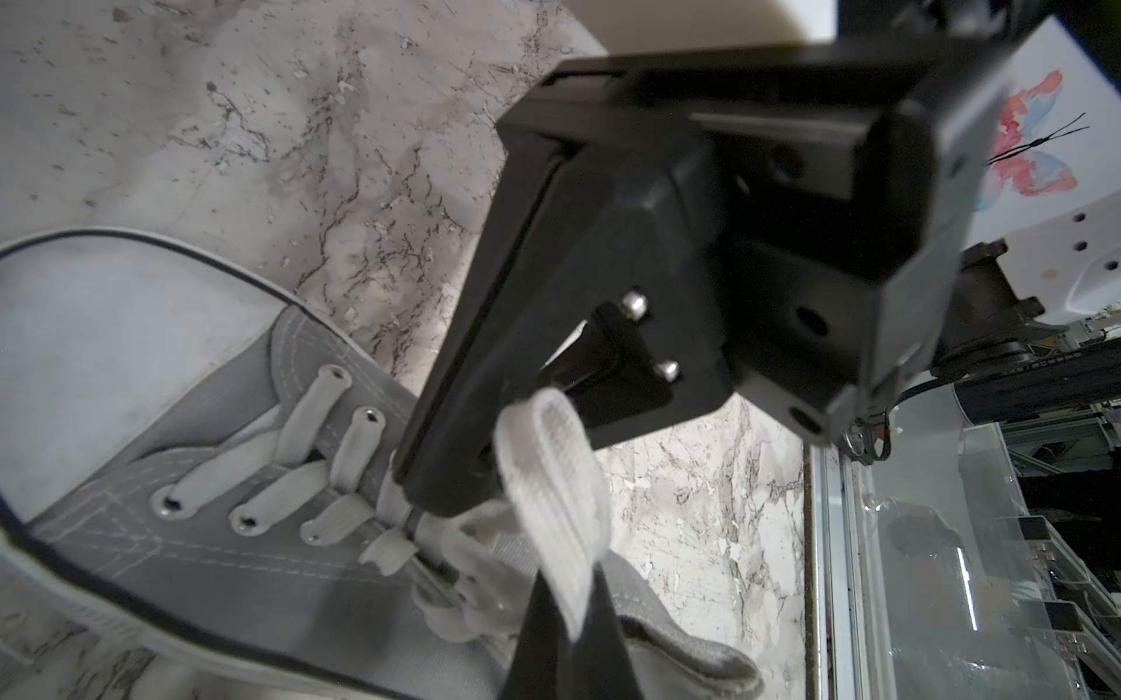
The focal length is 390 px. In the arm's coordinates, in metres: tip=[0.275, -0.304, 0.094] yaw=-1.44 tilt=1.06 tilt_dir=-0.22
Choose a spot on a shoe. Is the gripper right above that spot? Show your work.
Shoe: at (212, 523)
Going straight down, the gripper lands at: (459, 579)
Gap right in the image ≈ -0.077 m
Gap up in the image ≈ 0.011 m
Image right, in the arm's axes = (cos(yaw), sin(yaw)) = (cos(-1.44), sin(-1.44)) = (0.130, -0.991)
Image up, in the arm's axes = (-sin(yaw), cos(yaw)) = (0.991, 0.130)
Move = gap right × image right + gap up × image up = -0.077 × (0.130, -0.991) + 0.011 × (0.991, 0.130) = (0.001, 0.078) m
Goal = tip + move = (0.275, -0.304) + (0.001, 0.078) = (0.276, -0.226) m
Length of the move = √(0.001² + 0.078²) = 0.078 m
Lined up (within 0.02 m)? 0.078 ≥ 0.02, so no
